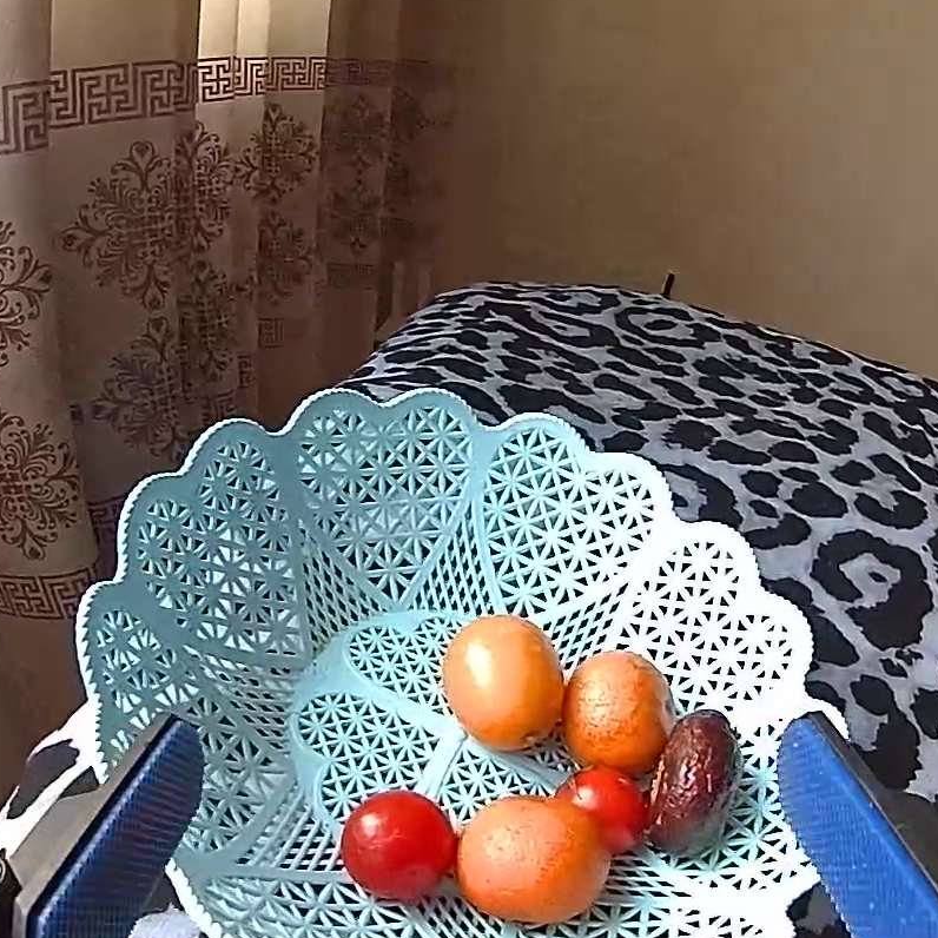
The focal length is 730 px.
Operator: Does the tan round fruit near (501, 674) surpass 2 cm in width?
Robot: Yes.
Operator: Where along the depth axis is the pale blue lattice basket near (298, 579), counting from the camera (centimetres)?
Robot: Roughly 23.7 cm.
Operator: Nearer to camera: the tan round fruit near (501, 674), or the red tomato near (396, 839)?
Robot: The red tomato.
